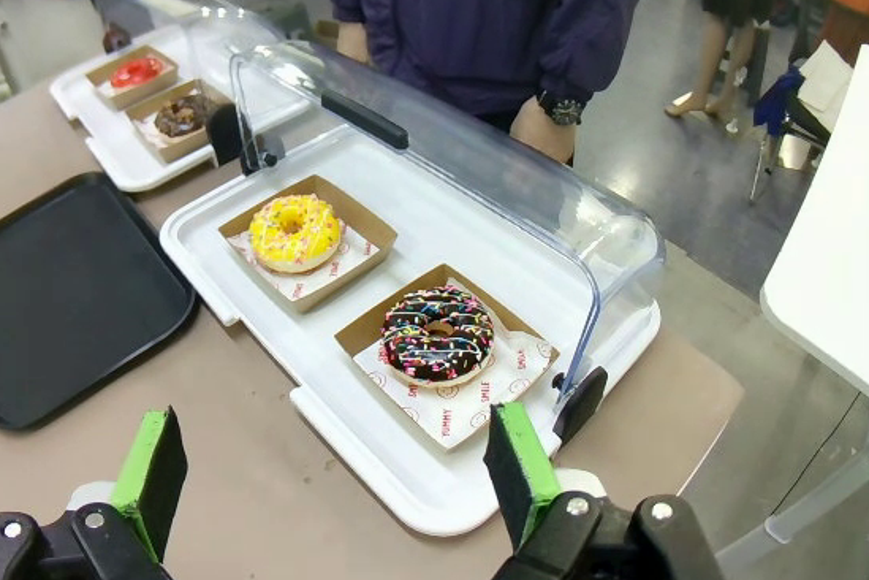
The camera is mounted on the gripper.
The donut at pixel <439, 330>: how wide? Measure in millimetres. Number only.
91
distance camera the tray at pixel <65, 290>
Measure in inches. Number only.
22.7
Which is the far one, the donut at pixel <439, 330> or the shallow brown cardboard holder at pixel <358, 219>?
shallow brown cardboard holder
